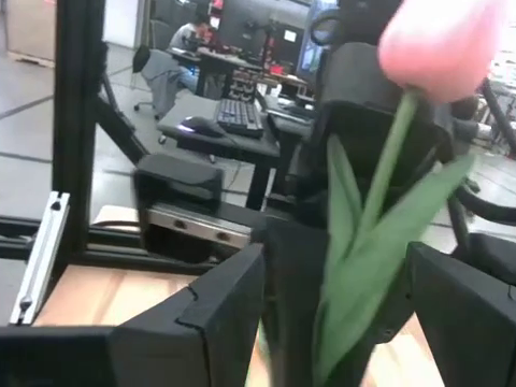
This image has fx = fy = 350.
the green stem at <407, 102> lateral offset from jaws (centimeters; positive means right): 2.7
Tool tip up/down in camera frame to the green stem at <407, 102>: up
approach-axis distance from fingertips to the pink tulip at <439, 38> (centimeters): 2.7
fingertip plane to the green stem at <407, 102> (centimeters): 3.2
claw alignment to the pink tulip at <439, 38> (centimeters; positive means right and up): 3.3, 6.4
